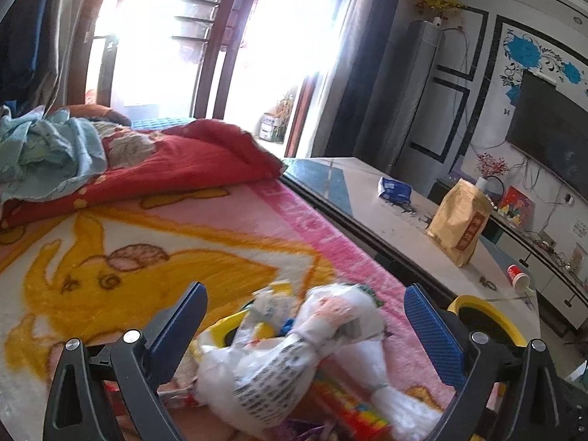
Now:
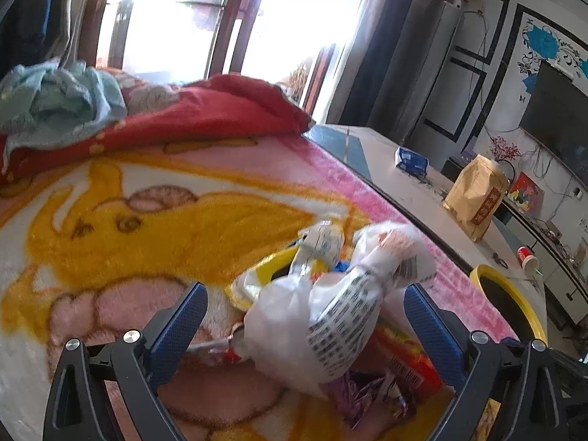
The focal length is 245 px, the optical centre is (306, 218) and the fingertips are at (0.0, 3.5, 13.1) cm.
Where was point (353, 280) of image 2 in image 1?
[284, 348]
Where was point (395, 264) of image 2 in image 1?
[331, 331]
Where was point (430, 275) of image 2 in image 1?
[378, 331]
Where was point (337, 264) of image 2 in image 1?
[287, 323]
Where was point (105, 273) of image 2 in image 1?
[91, 327]
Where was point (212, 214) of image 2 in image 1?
[181, 273]
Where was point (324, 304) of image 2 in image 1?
[255, 369]
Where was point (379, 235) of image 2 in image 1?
[321, 300]
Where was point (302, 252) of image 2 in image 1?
[250, 316]
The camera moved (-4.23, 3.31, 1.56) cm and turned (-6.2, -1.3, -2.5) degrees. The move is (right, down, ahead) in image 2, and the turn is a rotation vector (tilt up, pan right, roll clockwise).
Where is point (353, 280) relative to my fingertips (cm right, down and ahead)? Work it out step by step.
Match in image 1: (284, 348)
Lens distortion: too large to triangulate
Depth by eye ≈ 13.8 cm
Right of the camera = (x − centre x) × depth / focal length = (353 − 306) × 13.8 / 245 = 2.6 cm
Down from the camera = (y − centre y) × depth / focal length = (280 − 218) × 13.8 / 245 = 3.5 cm
Offset = (right, down, depth) − fingertips = (2.6, 3.5, 13.8) − (0.0, 3.5, 13.1) = (2.6, 0.0, 0.7) cm
Between the fingers? maybe
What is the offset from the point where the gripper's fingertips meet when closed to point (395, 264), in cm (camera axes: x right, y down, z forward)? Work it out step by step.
Match in image 1: (331, 331)
Lens distortion: small
Corrected for the turn = (331, 331) rotated by (6.2, 1.3, 2.5) degrees = (331, 302)
Disparity in x = 331 − 395 = -64 px
Pixels from centre = 331 − 306 = 25 px
Depth = (focal length × move right − pixels from centre × move ahead) / disparity = (245 × (-4.23) − 25 × 1.56) / (-64) = (-1036.35 − 39) / (-64) = -1075.35 / (-64) = 16.8 cm
Right of the camera ≈ 6.5 cm
Down from the camera ≈ 3.4 cm
Offset = (right, down, depth) − fingertips = (6.5, 3.4, 16.8) − (0.0, 3.5, 13.1) = (6.5, -0.1, 3.7) cm
Between the fingers? no
